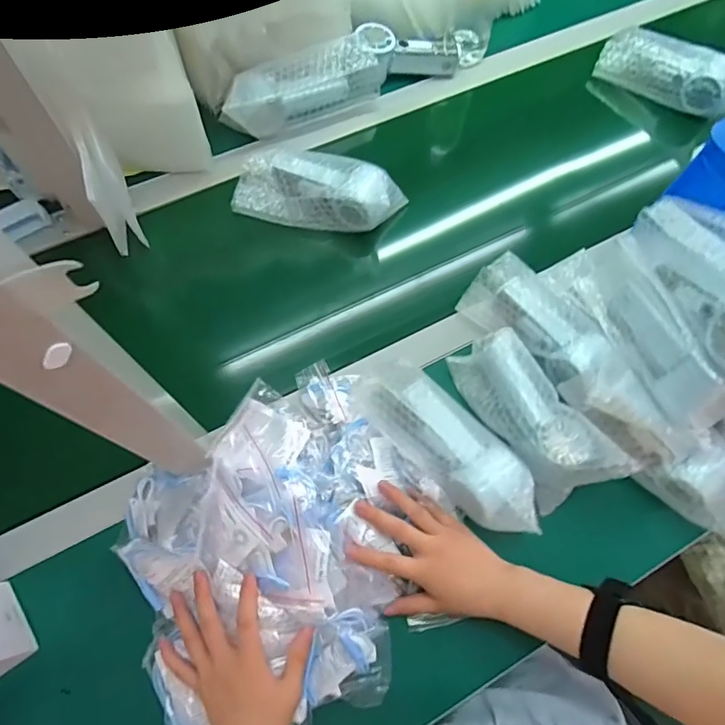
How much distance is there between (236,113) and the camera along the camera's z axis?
63.0 cm

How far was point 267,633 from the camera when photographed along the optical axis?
0.438m

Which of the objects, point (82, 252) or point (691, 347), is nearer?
point (691, 347)

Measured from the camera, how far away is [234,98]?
2.042ft

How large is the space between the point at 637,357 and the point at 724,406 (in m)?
0.085

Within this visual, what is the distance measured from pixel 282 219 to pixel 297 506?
35.8 centimetres

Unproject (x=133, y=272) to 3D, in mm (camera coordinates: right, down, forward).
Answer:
(-345, -136, 752)

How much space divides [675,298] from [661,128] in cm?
46.9

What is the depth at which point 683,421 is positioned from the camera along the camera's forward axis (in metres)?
0.467

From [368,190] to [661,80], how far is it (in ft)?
1.632

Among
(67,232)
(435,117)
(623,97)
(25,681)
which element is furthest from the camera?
(435,117)

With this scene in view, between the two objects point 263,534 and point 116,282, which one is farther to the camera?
point 116,282

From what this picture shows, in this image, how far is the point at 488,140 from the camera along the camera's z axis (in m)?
0.900

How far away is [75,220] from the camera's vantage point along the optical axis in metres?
0.599

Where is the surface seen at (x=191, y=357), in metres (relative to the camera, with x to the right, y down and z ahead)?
(-0.292, -0.008, 0.849)

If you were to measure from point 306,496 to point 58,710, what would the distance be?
1.185ft

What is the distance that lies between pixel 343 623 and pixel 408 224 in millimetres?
863

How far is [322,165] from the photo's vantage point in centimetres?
61.2

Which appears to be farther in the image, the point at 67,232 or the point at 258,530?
the point at 67,232

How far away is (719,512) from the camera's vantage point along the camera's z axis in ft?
1.578

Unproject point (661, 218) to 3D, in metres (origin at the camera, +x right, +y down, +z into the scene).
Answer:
(0.286, -0.137, 0.475)

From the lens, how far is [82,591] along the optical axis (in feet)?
1.864

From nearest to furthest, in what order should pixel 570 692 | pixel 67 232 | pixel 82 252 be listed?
1. pixel 570 692
2. pixel 67 232
3. pixel 82 252
